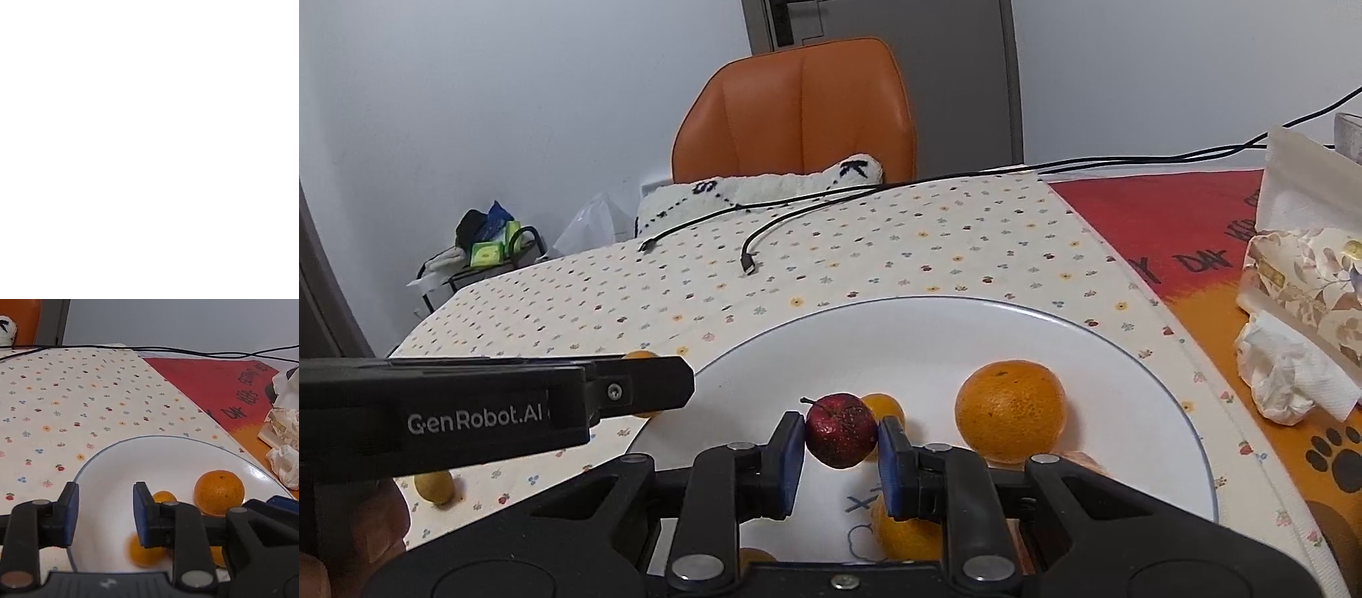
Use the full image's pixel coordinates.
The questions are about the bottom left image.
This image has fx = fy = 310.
Tell me the distance between the camera and the white plate at (111, 451). Use centimeters.
=> approx. 24.2 cm
In terms of distance from the camera, does the spot at (202, 539) exceed the spot at (15, 338)? Yes or no?
=> no
From the spot at (227, 427), how far is the white plate at (111, 451)? Use centimeters.
=> approx. 23.4 cm
